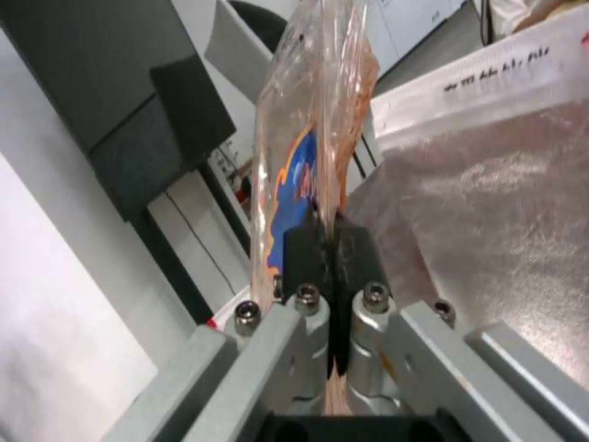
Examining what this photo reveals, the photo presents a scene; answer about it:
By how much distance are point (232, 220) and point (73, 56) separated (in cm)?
75.0

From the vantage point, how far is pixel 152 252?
2.876 ft

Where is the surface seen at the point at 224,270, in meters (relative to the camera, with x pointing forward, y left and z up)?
(1.215, 0.287, -0.154)

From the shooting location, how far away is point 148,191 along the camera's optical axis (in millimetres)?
860

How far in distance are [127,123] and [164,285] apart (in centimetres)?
38.6

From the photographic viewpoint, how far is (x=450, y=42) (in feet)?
8.175

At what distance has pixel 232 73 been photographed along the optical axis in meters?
1.628

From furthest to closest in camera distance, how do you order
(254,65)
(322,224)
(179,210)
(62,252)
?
(254,65) > (179,210) > (62,252) > (322,224)

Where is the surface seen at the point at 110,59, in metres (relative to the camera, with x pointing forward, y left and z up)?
(0.822, 0.510, 0.334)

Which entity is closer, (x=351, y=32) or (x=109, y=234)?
(x=351, y=32)

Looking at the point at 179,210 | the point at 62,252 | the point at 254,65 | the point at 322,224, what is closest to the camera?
the point at 322,224

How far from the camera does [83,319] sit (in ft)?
2.616

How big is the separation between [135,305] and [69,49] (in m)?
0.521

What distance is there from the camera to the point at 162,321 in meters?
0.910

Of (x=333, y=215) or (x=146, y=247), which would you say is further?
(x=146, y=247)

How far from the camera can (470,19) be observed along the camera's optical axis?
8.029ft

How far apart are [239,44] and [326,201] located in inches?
57.25

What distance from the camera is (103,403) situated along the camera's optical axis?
0.877 m

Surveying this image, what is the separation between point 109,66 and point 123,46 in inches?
3.09

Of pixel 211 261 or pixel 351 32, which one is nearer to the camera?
pixel 351 32

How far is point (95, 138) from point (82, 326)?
38.2 cm

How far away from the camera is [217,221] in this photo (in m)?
1.319

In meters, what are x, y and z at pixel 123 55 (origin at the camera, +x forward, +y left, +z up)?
(0.857, 0.496, 0.356)
